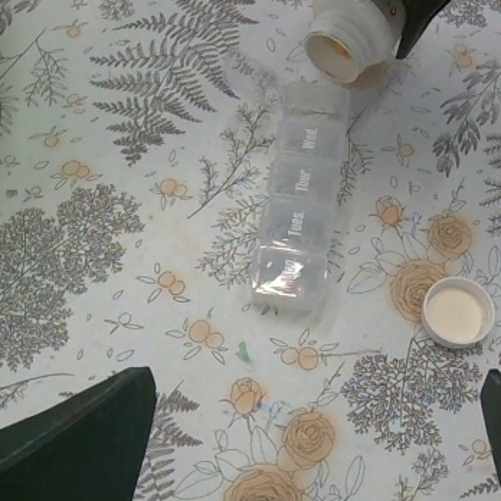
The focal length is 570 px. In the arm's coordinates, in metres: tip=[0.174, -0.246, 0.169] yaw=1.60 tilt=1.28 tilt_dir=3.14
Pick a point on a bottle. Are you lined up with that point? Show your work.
Bottle: at (372, 9)
Where the gripper would land if lowered vertically: (295, 465)
Error right in the image ≈ 0.031 m
Error up in the image ≈ 0.219 m
Image right, in the arm's axes = (cos(yaw), sin(yaw)) = (cos(1.60), sin(1.60)) = (-0.029, 1.000)
Image up, in the arm's axes = (-sin(yaw), cos(yaw)) = (-1.000, -0.029)
Move = error right × image right + error up × image up = 0.031 × (-0.029, 1.000) + 0.219 × (-1.000, -0.029) = (-0.220, 0.025) m
Target = tip + move = (0.174, -0.246) + (-0.220, 0.025) = (-0.046, -0.221) m
Length of the move = √((-0.220)² + 0.025²) = 0.221 m
Lined up (within 0.02 m)? 0.221 ≥ 0.02, so no
